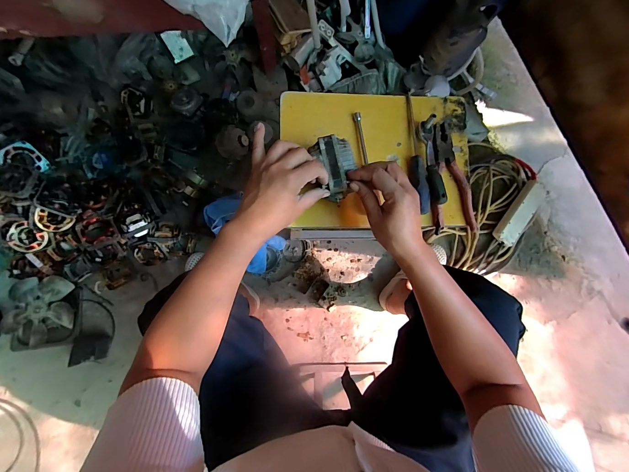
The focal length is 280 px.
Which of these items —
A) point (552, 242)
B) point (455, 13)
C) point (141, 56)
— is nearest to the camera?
point (455, 13)

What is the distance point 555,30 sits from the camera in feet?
2.54

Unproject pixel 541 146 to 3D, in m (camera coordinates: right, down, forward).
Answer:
(0.842, -0.332, 1.043)

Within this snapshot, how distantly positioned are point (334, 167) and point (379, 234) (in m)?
0.11

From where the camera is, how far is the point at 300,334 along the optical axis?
858mm

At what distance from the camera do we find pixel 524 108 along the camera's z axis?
1068mm

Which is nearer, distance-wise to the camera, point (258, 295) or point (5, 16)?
point (5, 16)

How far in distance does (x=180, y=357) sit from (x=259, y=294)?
0.55 meters

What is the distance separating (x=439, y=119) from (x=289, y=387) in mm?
533

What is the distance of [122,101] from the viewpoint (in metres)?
0.86

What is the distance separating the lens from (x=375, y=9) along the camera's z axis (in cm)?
85.8

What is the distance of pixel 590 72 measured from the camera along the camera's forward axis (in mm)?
738

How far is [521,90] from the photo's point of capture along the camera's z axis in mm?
1058

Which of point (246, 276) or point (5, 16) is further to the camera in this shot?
point (246, 276)

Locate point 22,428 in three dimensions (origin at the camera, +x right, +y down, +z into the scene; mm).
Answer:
(-797, 526, 770)

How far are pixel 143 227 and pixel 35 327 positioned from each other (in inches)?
14.36

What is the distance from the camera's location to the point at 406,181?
0.36 m

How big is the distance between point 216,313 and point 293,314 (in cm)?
55.0

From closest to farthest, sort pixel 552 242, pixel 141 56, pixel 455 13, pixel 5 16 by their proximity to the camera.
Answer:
pixel 5 16
pixel 455 13
pixel 141 56
pixel 552 242

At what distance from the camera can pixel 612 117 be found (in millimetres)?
727

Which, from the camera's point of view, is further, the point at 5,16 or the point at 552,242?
the point at 552,242

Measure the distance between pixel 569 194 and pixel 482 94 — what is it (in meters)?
0.49

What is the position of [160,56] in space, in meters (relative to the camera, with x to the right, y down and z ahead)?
(-0.472, -0.548, 0.862)
